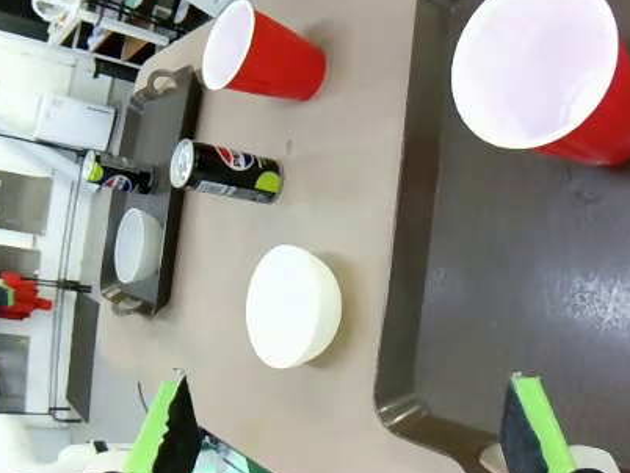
The camera is separated from the spot at pixel (50, 386) by 475.7cm.
The camera is separated from the spot at pixel (193, 148) by 56.3cm.
The camera is separated from the spot at pixel (550, 328) by 35.2cm.
The camera is separated from the spot at pixel (33, 39) by 421.1cm.
The camera is separated from the spot at pixel (568, 74) by 33.2cm.
The camera is separated from the spot at pixel (334, 10) by 59.7cm.
The spot at pixel (127, 332) is at a depth of 95.5cm.
